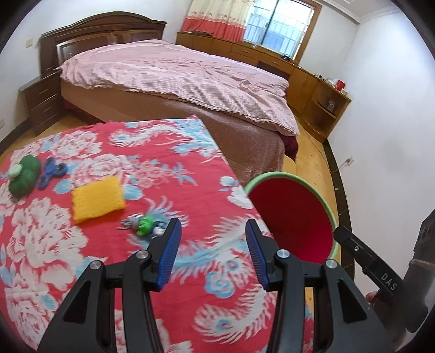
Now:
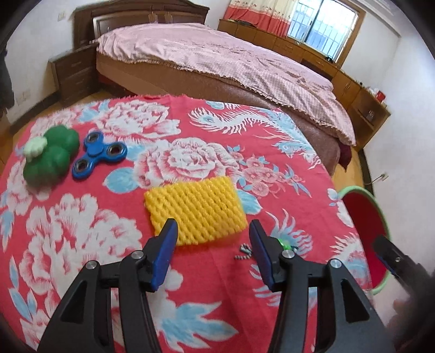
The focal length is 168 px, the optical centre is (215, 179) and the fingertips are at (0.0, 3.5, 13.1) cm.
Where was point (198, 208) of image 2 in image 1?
[95, 197]
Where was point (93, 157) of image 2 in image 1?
[48, 174]
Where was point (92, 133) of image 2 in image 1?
[48, 159]
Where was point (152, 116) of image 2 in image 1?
[85, 142]
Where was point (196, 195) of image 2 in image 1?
[95, 190]
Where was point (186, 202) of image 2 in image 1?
[90, 195]
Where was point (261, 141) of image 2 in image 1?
[160, 147]
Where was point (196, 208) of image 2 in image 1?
[94, 197]
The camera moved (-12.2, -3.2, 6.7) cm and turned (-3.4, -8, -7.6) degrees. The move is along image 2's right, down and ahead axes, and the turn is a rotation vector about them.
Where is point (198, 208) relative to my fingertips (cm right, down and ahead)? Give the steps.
In image 1: (95, 197)
Lens distortion: too large to triangulate
Depth by eye ≈ 13.9 cm
Right of the camera = (x - centre x) * depth / focal length = (198 - 215) * 13.9 / 168 = -1.4 cm
Down from the camera = (y - centre y) * depth / focal length = (208 - 179) * 13.9 / 168 = 2.4 cm
From the fingertips = (right, down, depth) - fingertips = (-1.4, 2.4, 13.9) - (0.0, 3.5, 13.1) = (-1.4, -1.1, 0.8) cm
Between the fingers? maybe
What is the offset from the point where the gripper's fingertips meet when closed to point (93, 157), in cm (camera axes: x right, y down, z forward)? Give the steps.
In image 1: (48, 174)
Lens distortion: too large to triangulate
Depth by eye ≈ 15.1 cm
Right of the camera ≈ -13.8 cm
Down from the camera ≈ -2.6 cm
From the fingertips = (right, down, depth) - fingertips = (-13.8, -2.6, 15.1) - (0.0, 3.5, 13.1) = (-13.8, -6.1, 2.0) cm
Between the fingers? no
